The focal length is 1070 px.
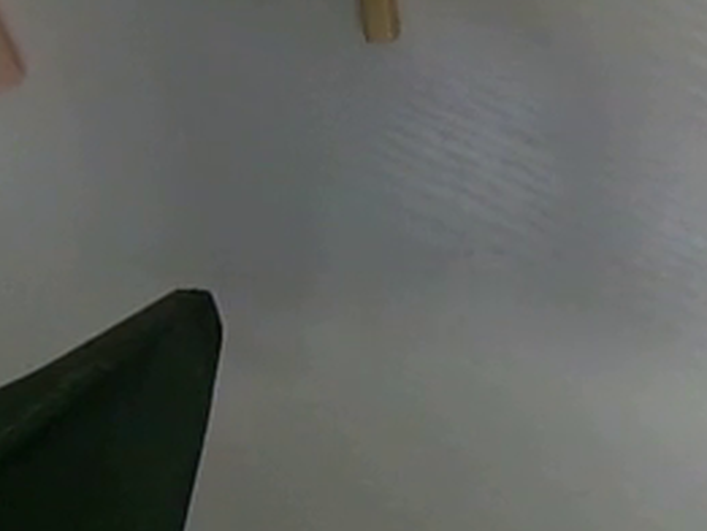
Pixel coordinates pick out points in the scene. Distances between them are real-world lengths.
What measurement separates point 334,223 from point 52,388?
0.121 meters

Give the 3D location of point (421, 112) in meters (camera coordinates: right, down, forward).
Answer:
(0.014, -0.031, 0.214)

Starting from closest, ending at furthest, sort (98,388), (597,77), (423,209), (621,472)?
(98,388) < (597,77) < (423,209) < (621,472)

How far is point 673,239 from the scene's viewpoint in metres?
0.217

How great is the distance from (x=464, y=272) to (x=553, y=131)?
3.7cm

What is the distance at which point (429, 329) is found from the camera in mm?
237

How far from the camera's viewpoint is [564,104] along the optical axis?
0.682 ft

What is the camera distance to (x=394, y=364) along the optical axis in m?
0.243

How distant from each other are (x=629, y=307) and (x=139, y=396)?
130 millimetres

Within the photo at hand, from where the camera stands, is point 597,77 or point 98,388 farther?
point 597,77

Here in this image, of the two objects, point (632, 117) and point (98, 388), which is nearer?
point (98, 388)

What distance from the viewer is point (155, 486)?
0.431 ft

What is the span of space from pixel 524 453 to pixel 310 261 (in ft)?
0.219

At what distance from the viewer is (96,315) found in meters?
0.251

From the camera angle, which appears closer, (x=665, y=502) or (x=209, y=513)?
(x=665, y=502)

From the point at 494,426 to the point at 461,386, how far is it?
0.013 m

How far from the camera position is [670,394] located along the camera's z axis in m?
0.234

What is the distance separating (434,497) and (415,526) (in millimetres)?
10

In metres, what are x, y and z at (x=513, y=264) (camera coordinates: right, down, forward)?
(0.034, 0.000, 0.226)

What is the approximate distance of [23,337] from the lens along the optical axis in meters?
0.257

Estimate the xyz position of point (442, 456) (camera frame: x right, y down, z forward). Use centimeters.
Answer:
(2.1, 4.4, 25.2)

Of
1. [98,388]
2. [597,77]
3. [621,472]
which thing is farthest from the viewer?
[621,472]

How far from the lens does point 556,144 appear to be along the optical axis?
212 millimetres
